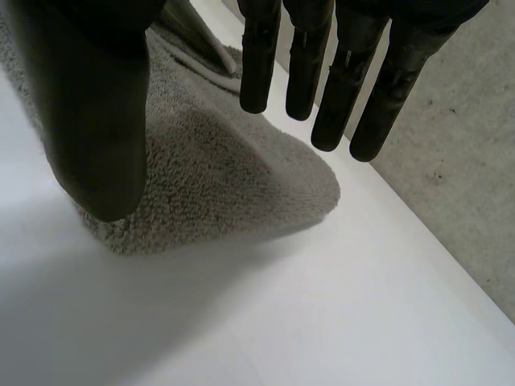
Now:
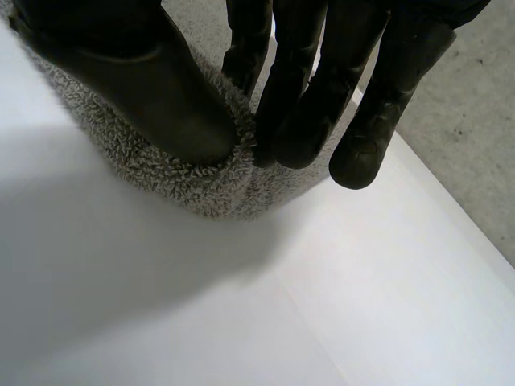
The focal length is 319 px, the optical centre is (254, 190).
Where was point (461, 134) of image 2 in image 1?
[441, 178]
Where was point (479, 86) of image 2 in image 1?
[454, 133]
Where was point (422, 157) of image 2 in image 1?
[405, 199]
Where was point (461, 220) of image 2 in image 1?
[445, 263]
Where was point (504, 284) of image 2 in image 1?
[492, 330]
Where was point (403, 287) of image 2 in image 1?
[383, 341]
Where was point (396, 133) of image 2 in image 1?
[379, 176]
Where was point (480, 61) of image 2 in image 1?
[453, 110]
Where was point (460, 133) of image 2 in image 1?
[440, 177]
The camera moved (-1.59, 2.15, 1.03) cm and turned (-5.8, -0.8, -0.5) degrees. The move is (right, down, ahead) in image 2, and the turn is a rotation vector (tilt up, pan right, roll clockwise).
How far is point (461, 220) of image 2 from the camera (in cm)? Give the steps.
In image 1: (445, 263)
Lens distortion: small
Corrected for the turn = (445, 263) rotated by (5.8, 0.8, 0.5) degrees = (447, 232)
Parallax in x = 447 - 461 = -14 px
Pixels from centre = 447 - 254 = 193 px
Depth = (focal length × move right - pixels from centre × move ahead) / parallax = (319 × (-1.59) - 193 × 1.03) / (-14) = (-507.21 - 198.79) / (-14) = -706 / (-14) = 50.4 cm
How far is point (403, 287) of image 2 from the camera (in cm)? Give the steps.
In image 1: (383, 341)
Lens distortion: small
Corrected for the turn = (383, 341) rotated by (5.8, 0.8, 0.5) degrees = (382, 305)
Parallax in x = 382 - 403 = -21 px
Pixels from centre = 382 - 254 = 128 px
Depth = (focal length × move right - pixels from centre × move ahead) / parallax = (319 × (-1.59) - 128 × 1.03) / (-21) = (-507.21 - 131.84) / (-21) = -639.05 / (-21) = 30.4 cm
